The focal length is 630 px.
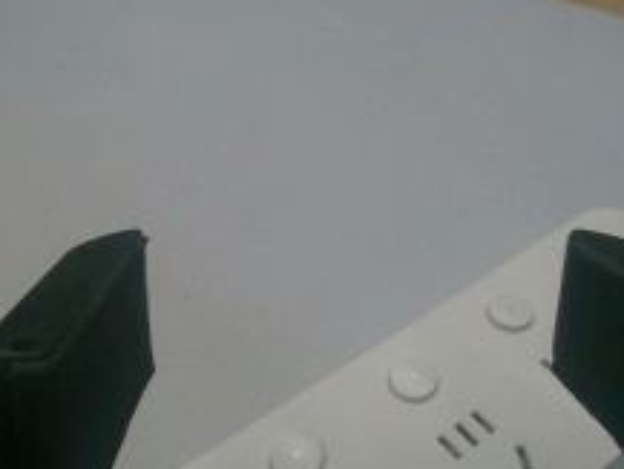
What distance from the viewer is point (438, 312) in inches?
8.10

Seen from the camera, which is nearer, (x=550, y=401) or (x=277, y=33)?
(x=550, y=401)

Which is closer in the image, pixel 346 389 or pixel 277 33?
pixel 346 389

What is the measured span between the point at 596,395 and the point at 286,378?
0.146m

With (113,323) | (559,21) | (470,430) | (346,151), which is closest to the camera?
(113,323)

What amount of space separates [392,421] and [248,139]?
0.651 ft

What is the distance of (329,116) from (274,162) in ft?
0.163

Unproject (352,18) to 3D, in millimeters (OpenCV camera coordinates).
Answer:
(28, -152, 439)

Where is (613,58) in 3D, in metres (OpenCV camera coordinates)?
(0.180, -0.105, 0.379)

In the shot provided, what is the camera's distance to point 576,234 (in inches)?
3.87

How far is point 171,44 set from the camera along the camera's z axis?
1.386 feet

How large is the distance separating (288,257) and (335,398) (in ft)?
0.318

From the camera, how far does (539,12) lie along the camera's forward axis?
43.0cm

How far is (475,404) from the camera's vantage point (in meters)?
0.180

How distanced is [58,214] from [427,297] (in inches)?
6.97

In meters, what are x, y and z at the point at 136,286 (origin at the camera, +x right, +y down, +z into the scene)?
(-0.026, 0.008, 0.090)

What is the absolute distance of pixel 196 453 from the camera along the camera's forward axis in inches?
8.11

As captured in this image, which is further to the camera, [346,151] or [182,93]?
[182,93]

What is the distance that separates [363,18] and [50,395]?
414 mm

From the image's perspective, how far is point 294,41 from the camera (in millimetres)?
416

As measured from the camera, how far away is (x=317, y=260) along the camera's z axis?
10.56 inches

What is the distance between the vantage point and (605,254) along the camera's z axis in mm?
91

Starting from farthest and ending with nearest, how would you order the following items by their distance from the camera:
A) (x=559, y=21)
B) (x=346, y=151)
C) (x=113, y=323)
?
(x=559, y=21)
(x=346, y=151)
(x=113, y=323)
